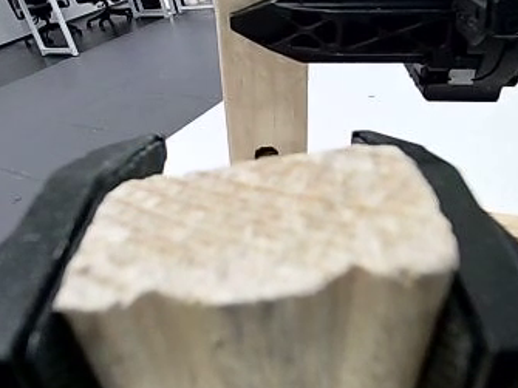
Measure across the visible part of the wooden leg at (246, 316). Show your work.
True size ≈ 4.5 cm
Endpoints: (67, 316), (436, 316)
Size in the image = 436 - 67 = 369 px
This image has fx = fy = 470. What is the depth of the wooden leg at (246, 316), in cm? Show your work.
Depth = focal length · true size / size in the image = 470 · 4.5 / 369 = 5.7 cm
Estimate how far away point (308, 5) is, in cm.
18.3
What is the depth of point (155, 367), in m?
0.060
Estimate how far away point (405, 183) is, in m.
0.067
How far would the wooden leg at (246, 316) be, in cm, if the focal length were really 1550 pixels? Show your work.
Depth = focal length · true size / size in the image = 1550 · 4.5 / 369 = 18.9 cm
